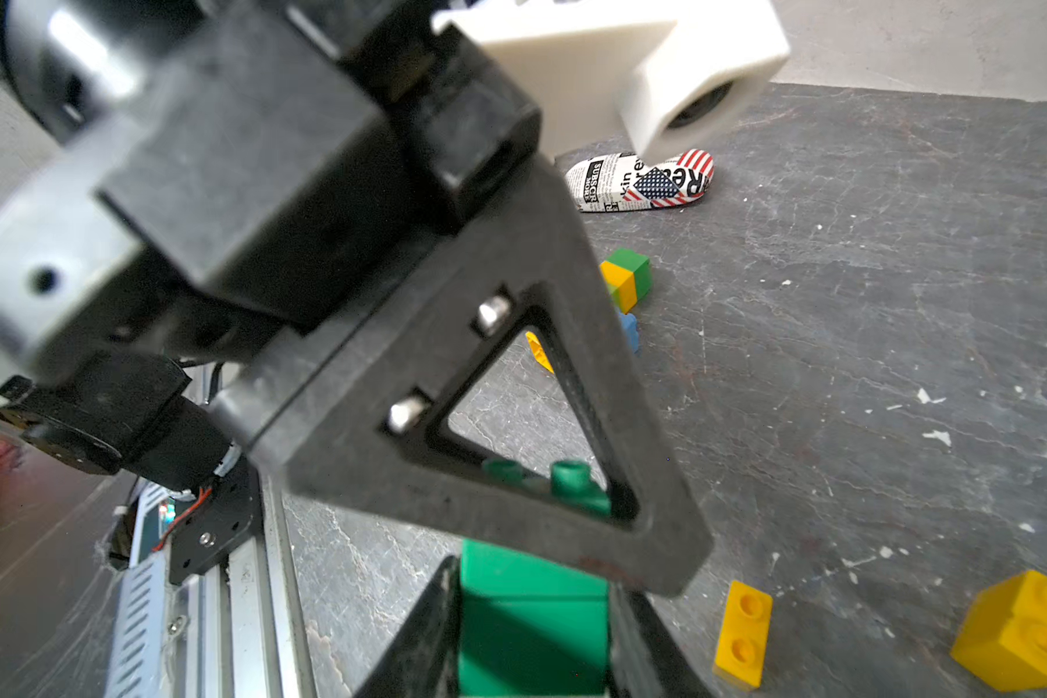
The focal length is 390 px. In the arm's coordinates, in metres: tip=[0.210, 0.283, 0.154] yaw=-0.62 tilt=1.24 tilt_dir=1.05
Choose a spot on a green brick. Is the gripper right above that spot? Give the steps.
Green brick: pixel (531, 634)
Going straight down, the gripper lands at: (540, 572)
Error right in the picture ≈ 0.002 m
Error up in the picture ≈ -0.015 m
Picture right, in the arm's axes = (cos(yaw), sin(yaw)) = (cos(-0.62), sin(-0.62)) = (0.814, -0.581)
Picture up, in the arm's axes = (-sin(yaw), cos(yaw)) = (0.581, 0.814)
Move = error right × picture right + error up × picture up = 0.002 × (0.814, -0.581) + (-0.015) × (0.581, 0.814) = (-0.007, -0.013) m
Goal = tip + move = (0.210, 0.283) + (-0.007, -0.013) = (0.203, 0.270) m
Length of the move = √((-0.007)² + (-0.013)²) = 0.015 m
Lined up (within 0.02 m)? 0.015 < 0.02, so yes
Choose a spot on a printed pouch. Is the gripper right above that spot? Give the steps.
Printed pouch: pixel (644, 181)
Going straight down, the gripper lands at: (540, 572)
Error right in the picture ≈ 0.081 m
Error up in the picture ≈ 0.355 m
Picture right, in the arm's axes = (cos(yaw), sin(yaw)) = (cos(-0.62), sin(-0.62)) = (0.814, -0.581)
Picture up, in the arm's axes = (-sin(yaw), cos(yaw)) = (0.581, 0.814)
Move = error right × picture right + error up × picture up = 0.081 × (0.814, -0.581) + 0.355 × (0.581, 0.814) = (0.272, 0.242) m
Goal = tip + move = (0.210, 0.283) + (0.272, 0.242) = (0.482, 0.525) m
Length of the move = √(0.272² + 0.242²) = 0.364 m
Lined up (within 0.02 m)? 0.364 ≥ 0.02, so no
